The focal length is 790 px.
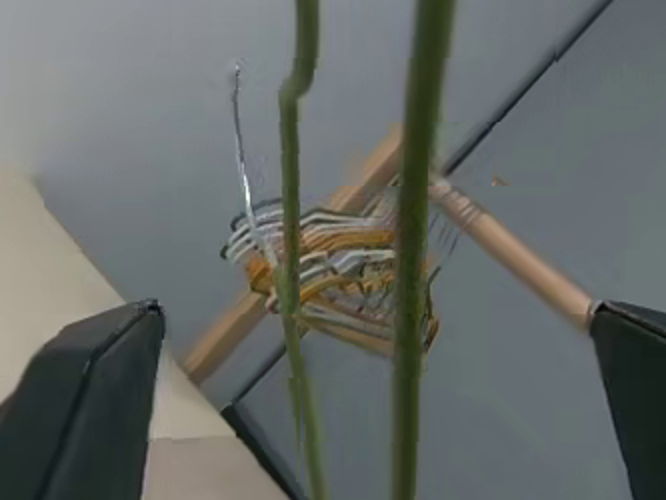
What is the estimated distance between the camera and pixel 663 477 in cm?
8.6

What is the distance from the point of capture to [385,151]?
2.721 ft

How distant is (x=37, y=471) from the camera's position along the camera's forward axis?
6.3 centimetres

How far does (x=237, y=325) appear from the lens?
0.800 metres

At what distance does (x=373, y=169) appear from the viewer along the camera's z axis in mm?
819

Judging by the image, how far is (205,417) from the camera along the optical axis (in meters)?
0.775

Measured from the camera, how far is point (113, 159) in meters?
0.890

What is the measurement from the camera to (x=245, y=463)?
0.750 meters

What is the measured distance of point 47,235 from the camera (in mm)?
863
